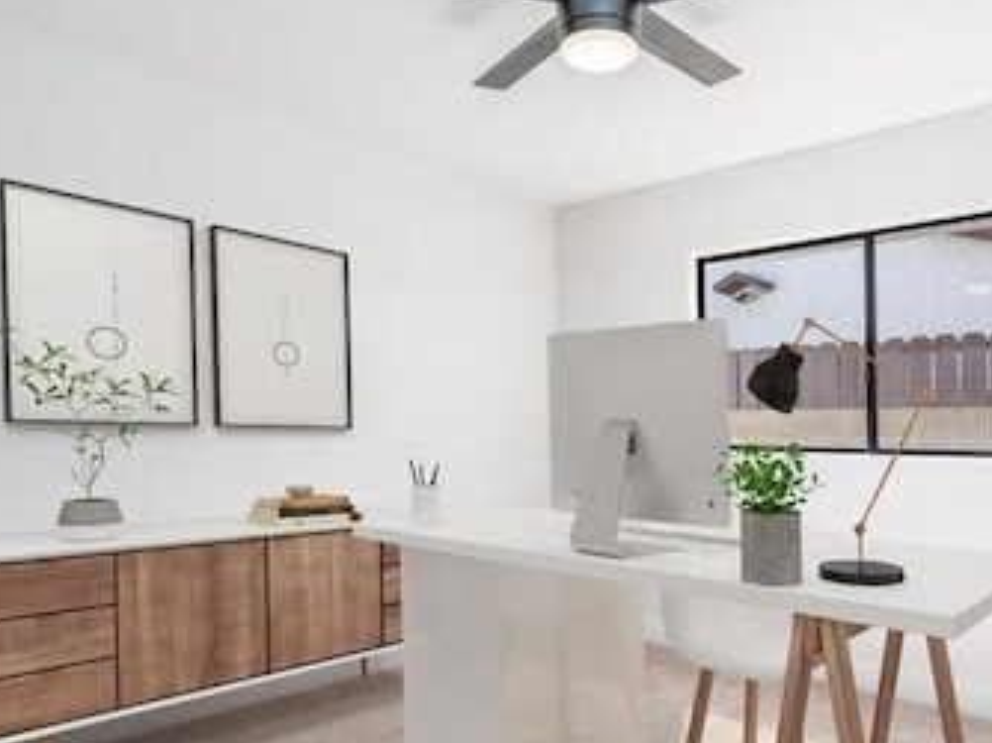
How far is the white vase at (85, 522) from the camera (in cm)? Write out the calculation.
Edge pixels: (57, 519), (122, 519)
Real size ≈ 22.3 cm
Size in pixels = 122 − 57 = 65 px
Focal length ≈ 820 px
Depth = focal length × real size / size in pixels = 820 × 22.3 / 65 = 281.3 cm
